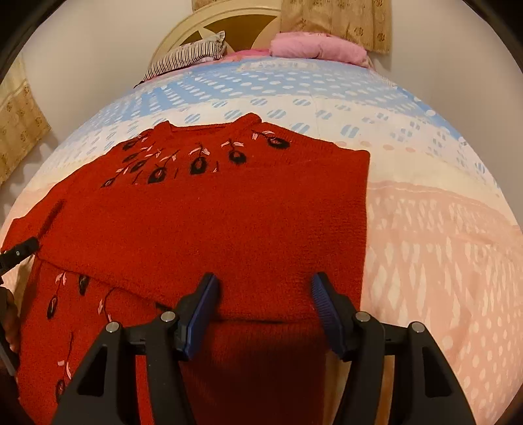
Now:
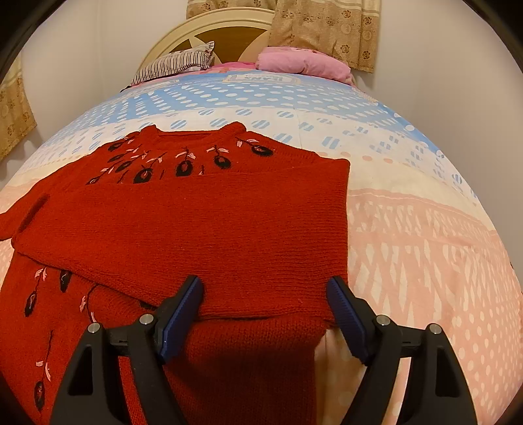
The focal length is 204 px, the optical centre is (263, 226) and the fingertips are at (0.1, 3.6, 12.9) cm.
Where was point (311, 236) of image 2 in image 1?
[328, 236]
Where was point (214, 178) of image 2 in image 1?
[229, 175]
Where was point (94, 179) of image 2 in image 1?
[109, 181]
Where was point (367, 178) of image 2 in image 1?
[388, 170]
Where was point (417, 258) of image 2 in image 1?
[438, 258]
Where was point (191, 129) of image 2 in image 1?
[204, 123]
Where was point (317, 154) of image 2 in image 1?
[335, 145]
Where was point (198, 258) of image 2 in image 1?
[213, 262]
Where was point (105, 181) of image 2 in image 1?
[119, 183]
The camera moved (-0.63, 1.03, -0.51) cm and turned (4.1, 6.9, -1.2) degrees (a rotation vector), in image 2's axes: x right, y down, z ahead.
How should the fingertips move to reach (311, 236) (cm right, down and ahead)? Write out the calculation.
Match in image 1: (328, 236)
Lens distortion: small
Corrected for the turn = (328, 236) rotated by (-4.1, -6.9, 1.2) degrees = (302, 251)
Disparity in y = 251 - 236 = 15 px
Pixels from centre = 251 - 226 = 25 px
Depth = (focal length * move down - pixels from centre * move ahead) / disparity = (204 * 1.03 - 25 * (-0.51)) / 15 = (210.12 - (-12.75)) / 15 = 222.87 / 15 = 14.9 cm
Right of the camera = (x - centre x) * depth / focal length = (311 - 263) * 14.9 / 204 = 3.5 cm
Down from the camera = (y - centre y) * depth / focal length = (236 - 226) * 14.9 / 204 = 0.7 cm
Offset = (right, down, depth) - fingertips = (3.5, 0.7, 14.9) - (0.1, 3.6, 12.9) = (3.4, -2.9, 2.0) cm
Would closing now pinch that exact spot? no
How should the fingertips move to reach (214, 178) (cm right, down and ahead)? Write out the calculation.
Match in image 1: (229, 175)
Lens distortion: small
Corrected for the turn = (229, 175) rotated by (-4.1, -6.9, 1.2) degrees = (205, 188)
Disparity in y = 188 - 178 = 10 px
Pixels from centre = 188 - 226 = -38 px
Depth = (focal length * move down - pixels from centre * move ahead) / disparity = (204 * 1.03 - (-38) * (-0.51)) / 10 = (210.12 - 19.38) / 10 = 190.74 / 10 = 19.1 cm
Right of the camera ~ -4.8 cm
Down from the camera ~ -4.7 cm
Offset = (right, down, depth) - fingertips = (-4.8, -4.7, 19.1) - (0.1, 3.6, 12.9) = (-4.9, -8.3, 6.2) cm
Would closing now pinch that exact spot? no
